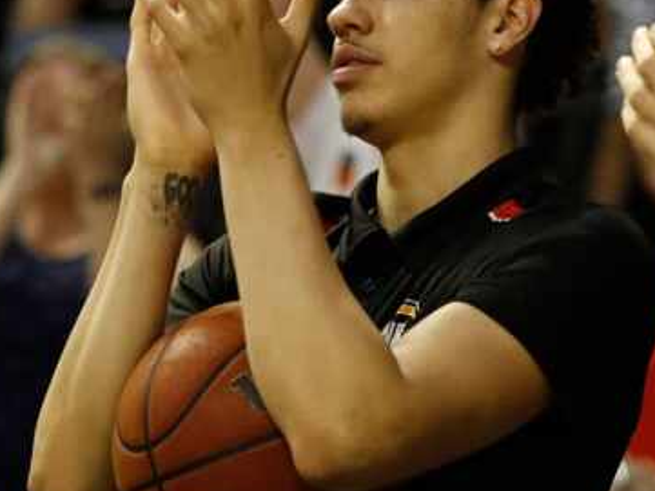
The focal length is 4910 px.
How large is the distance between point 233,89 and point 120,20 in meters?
9.67

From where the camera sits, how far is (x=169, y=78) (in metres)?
6.45

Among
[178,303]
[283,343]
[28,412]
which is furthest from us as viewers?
[28,412]

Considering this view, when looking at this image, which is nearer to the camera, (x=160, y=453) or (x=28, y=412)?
(x=160, y=453)

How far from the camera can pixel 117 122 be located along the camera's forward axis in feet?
38.2

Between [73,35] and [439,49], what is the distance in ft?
27.7

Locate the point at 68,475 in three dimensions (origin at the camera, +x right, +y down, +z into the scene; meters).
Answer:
(-0.33, 0.29, 6.20)

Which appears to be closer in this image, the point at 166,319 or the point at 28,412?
the point at 166,319

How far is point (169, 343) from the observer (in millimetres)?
6002

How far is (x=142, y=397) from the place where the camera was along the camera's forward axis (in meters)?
5.94

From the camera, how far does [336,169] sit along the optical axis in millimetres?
10882

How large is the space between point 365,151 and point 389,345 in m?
5.02

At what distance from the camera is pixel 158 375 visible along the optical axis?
5920mm

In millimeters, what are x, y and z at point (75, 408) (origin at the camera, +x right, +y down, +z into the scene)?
(-317, 206, 6182)

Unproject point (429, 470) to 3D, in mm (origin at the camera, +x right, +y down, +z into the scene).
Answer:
(118, 260, 5690)

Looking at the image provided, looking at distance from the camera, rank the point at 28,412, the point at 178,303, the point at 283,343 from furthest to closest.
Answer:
the point at 28,412
the point at 178,303
the point at 283,343

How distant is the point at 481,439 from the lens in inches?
224

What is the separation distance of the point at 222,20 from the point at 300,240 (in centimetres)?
30

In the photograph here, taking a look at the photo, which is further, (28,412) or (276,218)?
(28,412)

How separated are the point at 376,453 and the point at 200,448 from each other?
36 centimetres

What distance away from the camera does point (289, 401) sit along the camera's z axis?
18.1ft

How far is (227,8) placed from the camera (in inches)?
227

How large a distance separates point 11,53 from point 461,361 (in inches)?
378
